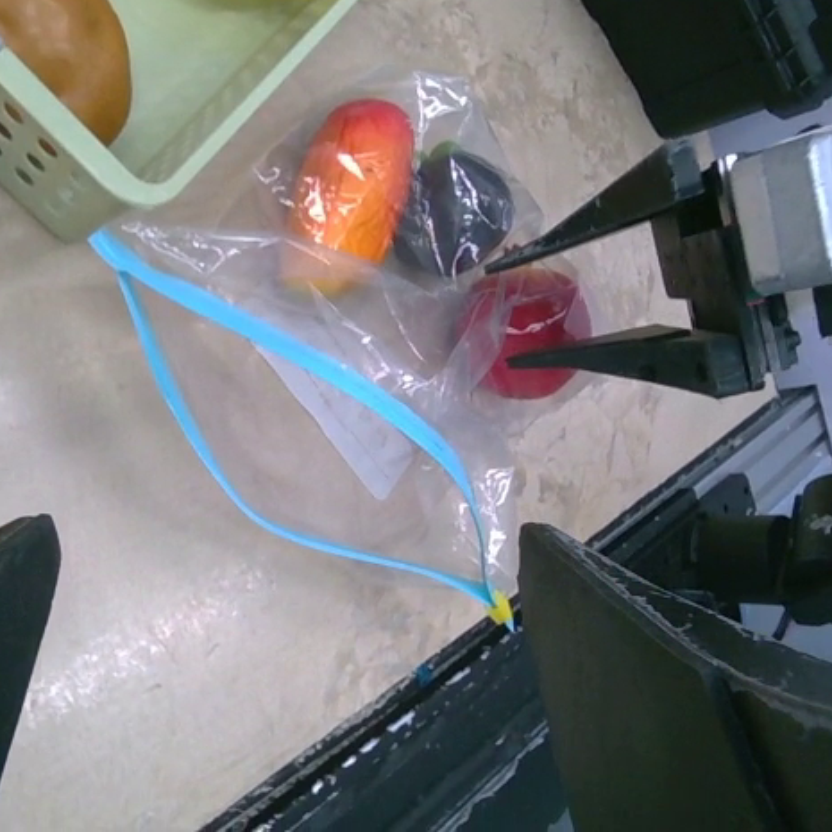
Prompt: Would moving the gripper 30 centimeters in its pointing direction leave it still before the brown fruit seen at x=47, y=9?
Options: No | Yes
Response: No

Prompt: Along the approach axis, how far is the red fruit seen at x=537, y=294 ahead of the jaws?
Options: 10 centimeters | 23 centimeters
Response: 23 centimeters

Prompt: The red fruit seen at x=537, y=294 left of the gripper?
Options: Yes | No
Response: No

Prompt: How far does the brown fruit seen at x=47, y=9 sit to either side of the jaws?
Options: right by 9 centimeters | left by 9 centimeters
Response: left by 9 centimeters

